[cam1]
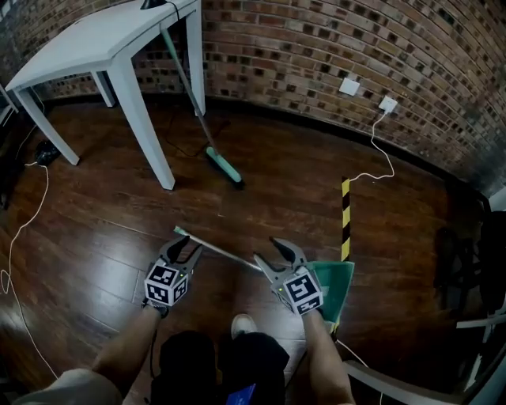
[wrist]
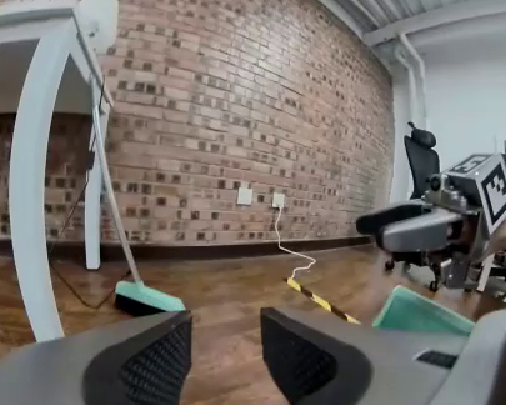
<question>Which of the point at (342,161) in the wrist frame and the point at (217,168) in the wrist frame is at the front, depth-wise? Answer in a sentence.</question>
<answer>The point at (217,168) in the wrist frame is closest.</answer>
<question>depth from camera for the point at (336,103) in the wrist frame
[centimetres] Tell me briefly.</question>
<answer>Somewhere near 142.6 cm.</answer>
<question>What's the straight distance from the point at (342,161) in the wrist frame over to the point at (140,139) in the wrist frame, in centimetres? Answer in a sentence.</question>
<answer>It comes to 146.7 cm.</answer>
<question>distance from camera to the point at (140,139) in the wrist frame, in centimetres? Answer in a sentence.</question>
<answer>It's roughly 72.2 cm from the lens.</answer>
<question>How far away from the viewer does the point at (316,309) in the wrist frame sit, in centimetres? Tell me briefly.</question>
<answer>Roughly 66.3 cm from the viewpoint.</answer>
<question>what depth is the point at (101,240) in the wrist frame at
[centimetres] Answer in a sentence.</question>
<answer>I'd estimate 65.8 cm.</answer>
